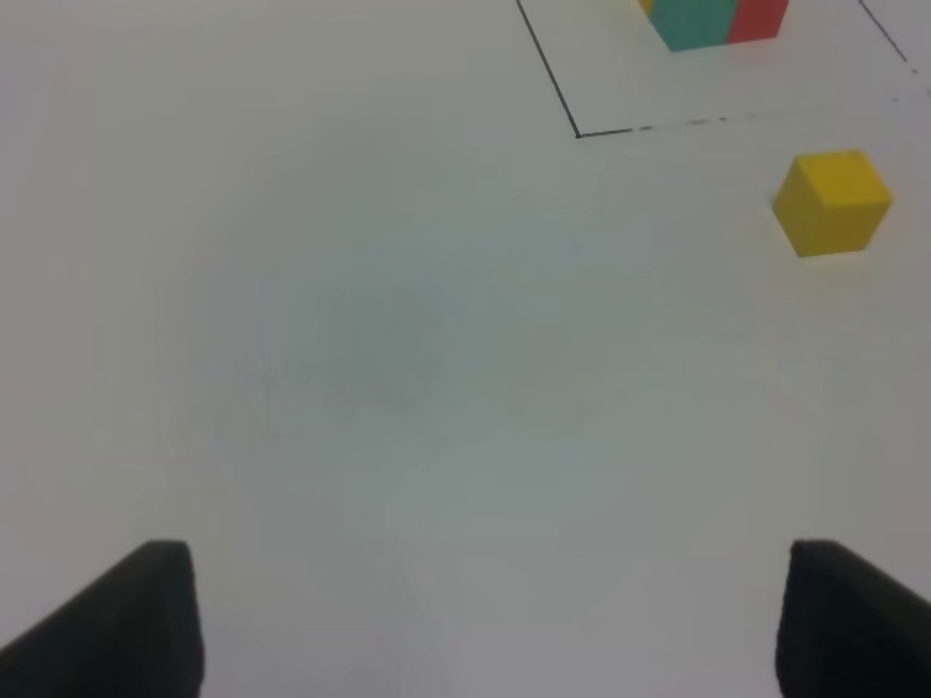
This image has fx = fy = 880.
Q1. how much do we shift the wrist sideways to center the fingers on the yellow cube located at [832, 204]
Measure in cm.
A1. About 18.4 centimetres right, I think.

